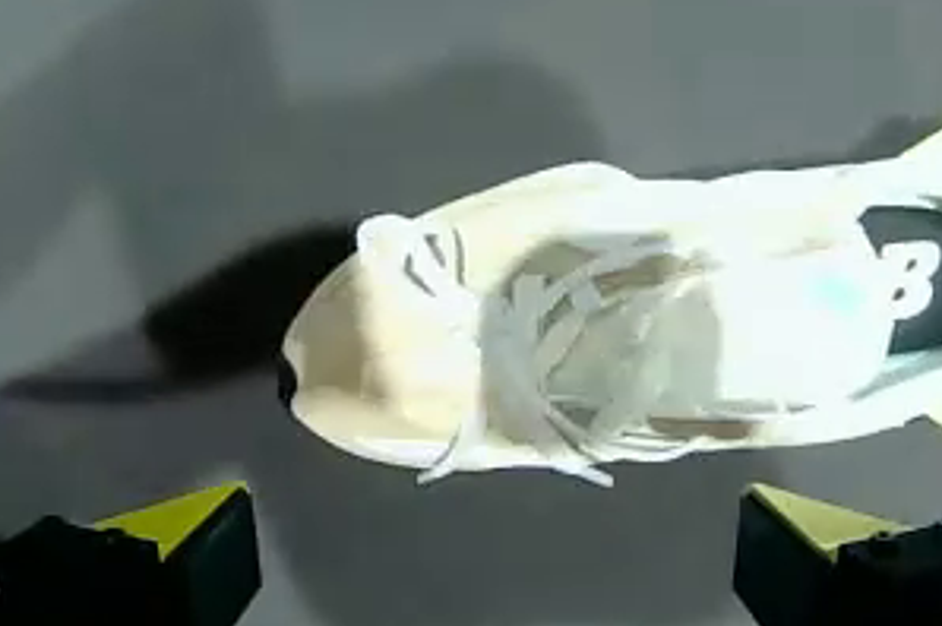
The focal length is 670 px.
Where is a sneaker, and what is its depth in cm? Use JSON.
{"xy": [678, 320], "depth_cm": 17.6}
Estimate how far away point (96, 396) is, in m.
0.286
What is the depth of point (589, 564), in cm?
27.0
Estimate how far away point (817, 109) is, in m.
0.267
